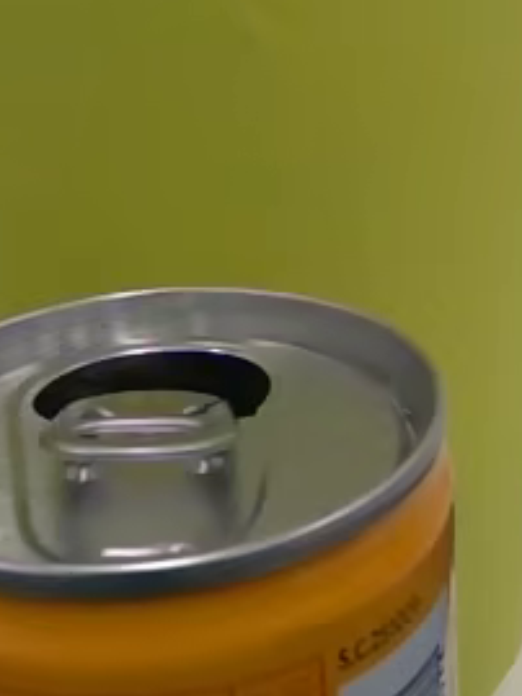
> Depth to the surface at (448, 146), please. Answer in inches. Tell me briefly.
The surface at (448, 146) has a depth from the camera of 6.8 inches.
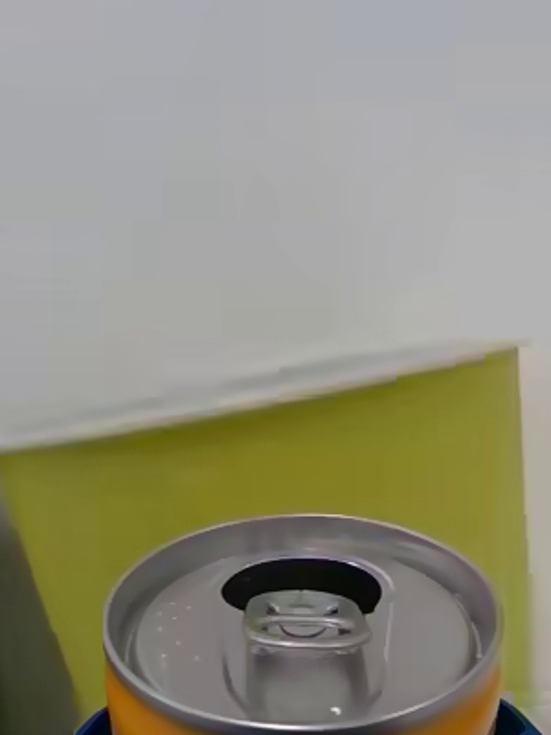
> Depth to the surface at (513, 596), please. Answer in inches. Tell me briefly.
The surface at (513, 596) has a depth from the camera of 9.1 inches.
